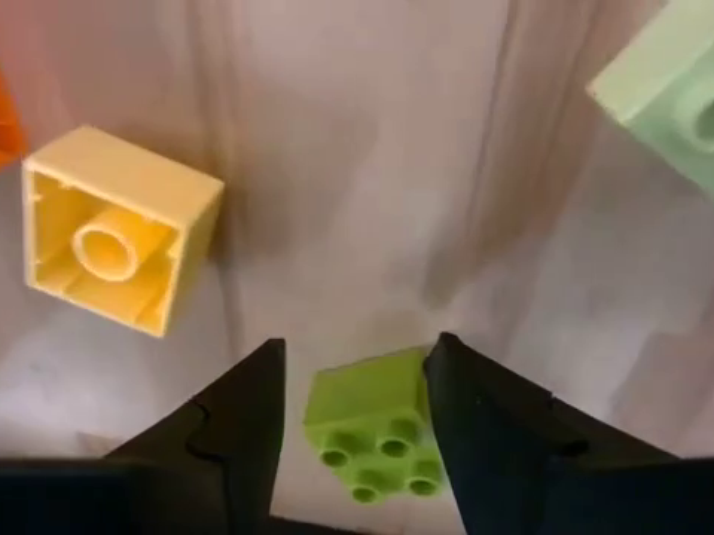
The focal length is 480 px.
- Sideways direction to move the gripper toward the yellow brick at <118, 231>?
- Left
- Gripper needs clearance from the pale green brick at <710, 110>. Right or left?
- Left
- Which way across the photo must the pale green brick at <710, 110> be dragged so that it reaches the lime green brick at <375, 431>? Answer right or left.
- Left
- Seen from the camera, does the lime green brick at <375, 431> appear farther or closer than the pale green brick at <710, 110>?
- Farther
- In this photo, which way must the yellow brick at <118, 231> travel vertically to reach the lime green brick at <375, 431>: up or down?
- Down
